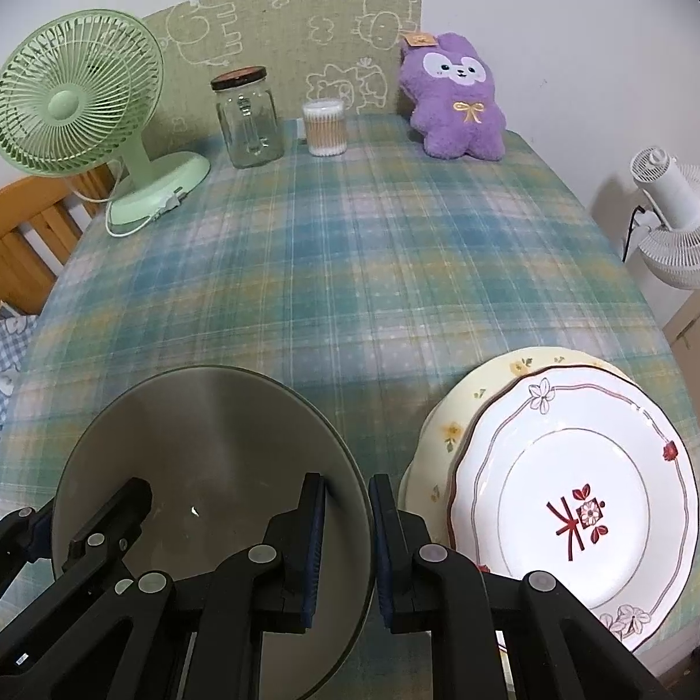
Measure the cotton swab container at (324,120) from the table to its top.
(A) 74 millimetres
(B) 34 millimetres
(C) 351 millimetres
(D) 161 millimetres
A
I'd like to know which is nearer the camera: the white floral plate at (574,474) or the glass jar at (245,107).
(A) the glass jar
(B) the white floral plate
B
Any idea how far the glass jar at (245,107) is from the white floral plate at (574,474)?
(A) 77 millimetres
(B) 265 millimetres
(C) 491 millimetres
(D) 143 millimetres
C
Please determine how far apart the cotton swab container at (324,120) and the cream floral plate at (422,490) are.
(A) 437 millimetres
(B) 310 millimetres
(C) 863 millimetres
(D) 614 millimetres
A
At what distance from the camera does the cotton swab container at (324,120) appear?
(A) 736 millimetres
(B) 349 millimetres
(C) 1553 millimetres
B
